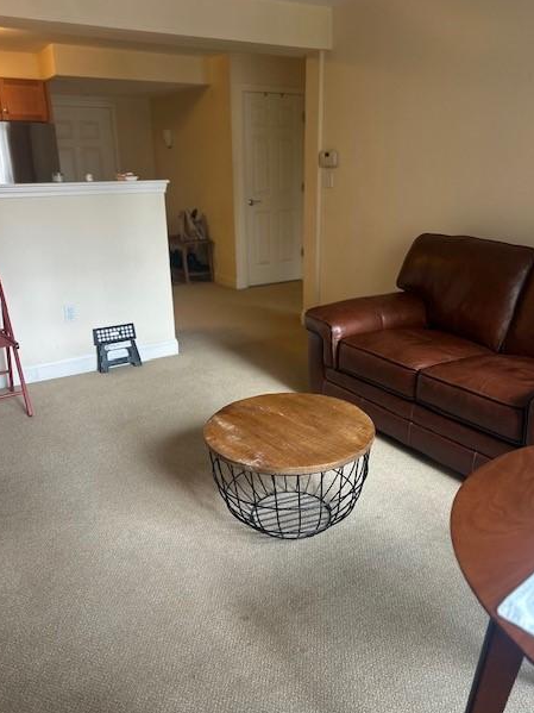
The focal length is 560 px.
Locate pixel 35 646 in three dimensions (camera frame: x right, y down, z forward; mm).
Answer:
(-672, 841, 1632)

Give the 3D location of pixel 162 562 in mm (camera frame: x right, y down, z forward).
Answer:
(-368, 724, 1980)

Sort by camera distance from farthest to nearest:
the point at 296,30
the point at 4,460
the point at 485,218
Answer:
the point at 296,30 → the point at 485,218 → the point at 4,460

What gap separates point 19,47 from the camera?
535cm

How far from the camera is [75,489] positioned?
8.02ft

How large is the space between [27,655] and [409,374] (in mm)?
1799

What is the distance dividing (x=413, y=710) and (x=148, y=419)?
81.0 inches

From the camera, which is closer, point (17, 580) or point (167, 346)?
point (17, 580)

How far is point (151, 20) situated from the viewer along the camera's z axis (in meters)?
3.37

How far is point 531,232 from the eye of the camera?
3047 mm

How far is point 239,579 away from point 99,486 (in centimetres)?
89

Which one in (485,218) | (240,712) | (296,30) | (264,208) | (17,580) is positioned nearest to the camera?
(240,712)

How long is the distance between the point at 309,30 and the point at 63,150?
411 centimetres

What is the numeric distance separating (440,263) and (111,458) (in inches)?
80.1

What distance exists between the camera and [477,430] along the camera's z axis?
231cm

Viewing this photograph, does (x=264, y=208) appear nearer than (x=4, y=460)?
No

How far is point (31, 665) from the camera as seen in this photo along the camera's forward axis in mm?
1569

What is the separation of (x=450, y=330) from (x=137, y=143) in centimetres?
582

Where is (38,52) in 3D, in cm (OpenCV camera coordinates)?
(-227, -302, 562)

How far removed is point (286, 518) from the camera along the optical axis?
7.28 feet

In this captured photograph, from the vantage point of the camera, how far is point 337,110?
4206 mm

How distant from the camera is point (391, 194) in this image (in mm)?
3884
